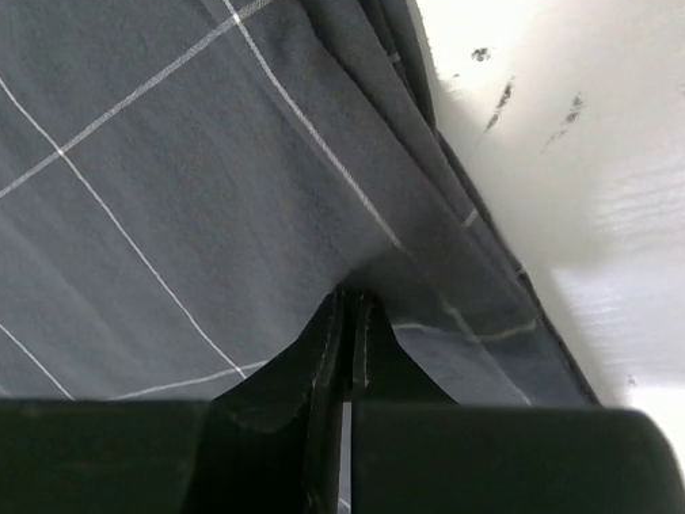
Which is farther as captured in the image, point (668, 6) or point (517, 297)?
point (517, 297)

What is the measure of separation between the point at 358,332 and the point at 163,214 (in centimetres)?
7.4

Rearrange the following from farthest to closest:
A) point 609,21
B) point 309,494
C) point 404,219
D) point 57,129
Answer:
point 57,129 > point 404,219 > point 609,21 > point 309,494

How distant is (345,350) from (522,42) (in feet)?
0.23

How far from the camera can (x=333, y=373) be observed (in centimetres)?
9.5

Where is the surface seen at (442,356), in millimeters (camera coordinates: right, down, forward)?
(27, 26, 142)

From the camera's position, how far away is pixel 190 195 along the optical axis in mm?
146

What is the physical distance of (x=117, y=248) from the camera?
172 mm

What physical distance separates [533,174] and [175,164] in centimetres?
9.0

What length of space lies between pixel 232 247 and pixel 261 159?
0.107 ft

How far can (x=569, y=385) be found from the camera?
0.439 ft

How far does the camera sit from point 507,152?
0.11 metres

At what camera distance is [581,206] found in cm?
11.2

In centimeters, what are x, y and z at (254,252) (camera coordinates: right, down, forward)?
(-2.4, -0.1, 14.8)

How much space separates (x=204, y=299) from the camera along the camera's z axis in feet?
0.56

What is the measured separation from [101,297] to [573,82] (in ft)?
0.54

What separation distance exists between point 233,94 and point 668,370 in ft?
0.41

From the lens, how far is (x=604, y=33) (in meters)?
0.09

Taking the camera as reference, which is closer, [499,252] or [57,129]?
[499,252]

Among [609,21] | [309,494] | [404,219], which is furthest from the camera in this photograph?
[404,219]

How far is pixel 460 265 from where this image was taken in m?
0.12

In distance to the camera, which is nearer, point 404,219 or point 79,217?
point 404,219

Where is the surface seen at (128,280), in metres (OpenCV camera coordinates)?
(-0.070, 0.007, 0.179)
